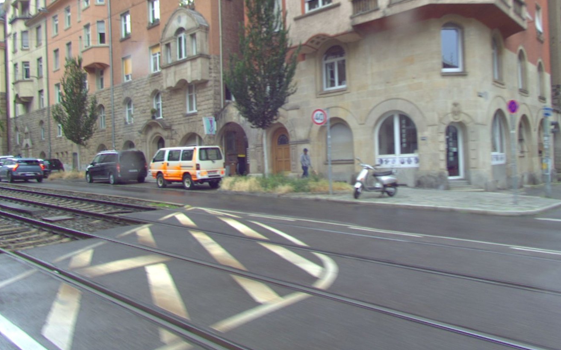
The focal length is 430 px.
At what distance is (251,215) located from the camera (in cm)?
1028

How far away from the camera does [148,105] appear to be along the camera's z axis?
3072 cm

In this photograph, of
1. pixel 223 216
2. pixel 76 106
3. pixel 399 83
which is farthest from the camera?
pixel 76 106

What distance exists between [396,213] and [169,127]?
21405 mm

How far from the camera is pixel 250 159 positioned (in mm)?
23530

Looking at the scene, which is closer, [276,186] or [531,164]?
[276,186]

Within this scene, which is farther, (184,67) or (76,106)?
(76,106)

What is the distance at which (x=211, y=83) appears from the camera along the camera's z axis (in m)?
25.7

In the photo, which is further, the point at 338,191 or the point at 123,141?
the point at 123,141

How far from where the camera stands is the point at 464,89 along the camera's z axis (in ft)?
52.7

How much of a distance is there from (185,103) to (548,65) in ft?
76.3

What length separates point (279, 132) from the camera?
22753 millimetres

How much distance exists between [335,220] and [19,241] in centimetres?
638

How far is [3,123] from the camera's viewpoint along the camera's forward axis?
47.6m

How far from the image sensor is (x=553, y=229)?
776 centimetres

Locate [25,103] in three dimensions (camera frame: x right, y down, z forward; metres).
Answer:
(-28.66, -7.86, 49.06)

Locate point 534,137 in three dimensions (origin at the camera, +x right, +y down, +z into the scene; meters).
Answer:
(13.86, -1.98, 22.56)

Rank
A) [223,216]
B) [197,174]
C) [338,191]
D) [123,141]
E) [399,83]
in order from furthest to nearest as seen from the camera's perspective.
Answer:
[123,141] → [197,174] → [399,83] → [338,191] → [223,216]

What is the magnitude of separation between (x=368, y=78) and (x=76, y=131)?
851 inches

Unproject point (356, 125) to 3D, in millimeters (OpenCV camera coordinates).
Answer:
(3367, -2143, 18620)

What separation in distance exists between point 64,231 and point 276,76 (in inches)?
397

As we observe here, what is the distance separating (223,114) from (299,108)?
5.94 m

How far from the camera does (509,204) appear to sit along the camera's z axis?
10.7m
